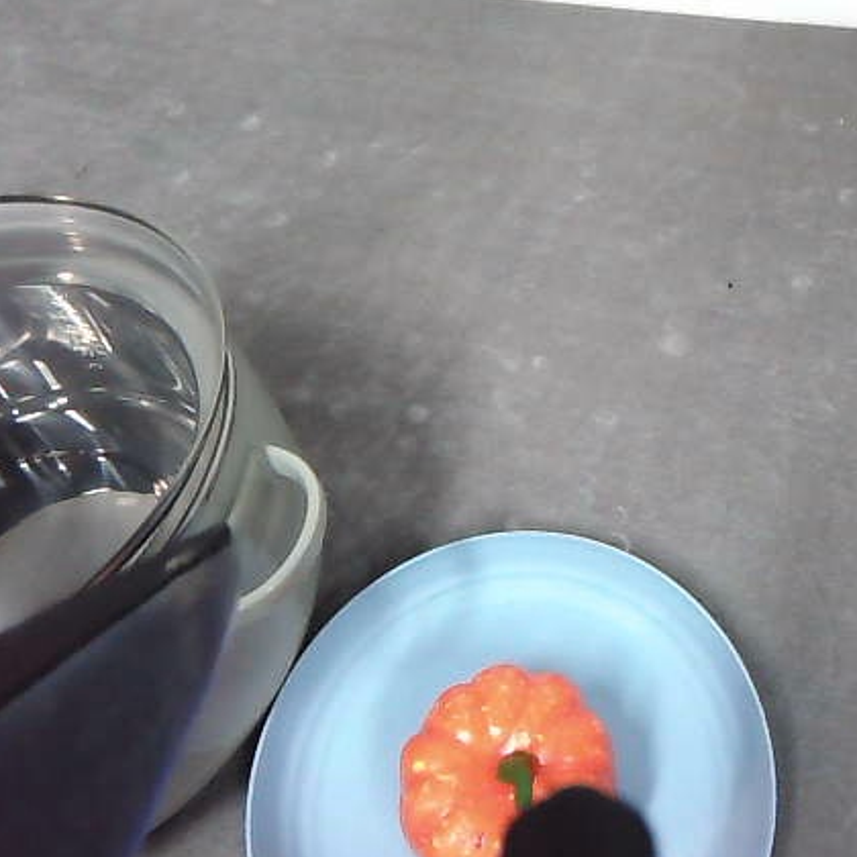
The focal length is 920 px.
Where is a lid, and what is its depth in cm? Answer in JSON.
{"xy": [37, 378], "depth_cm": 41.9}
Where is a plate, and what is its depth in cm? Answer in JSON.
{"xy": [670, 684], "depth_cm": 38.6}
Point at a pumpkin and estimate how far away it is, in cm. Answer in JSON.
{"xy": [488, 753], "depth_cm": 32.2}
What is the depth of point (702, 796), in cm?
35.9
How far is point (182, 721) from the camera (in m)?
0.110
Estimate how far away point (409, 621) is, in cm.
40.4
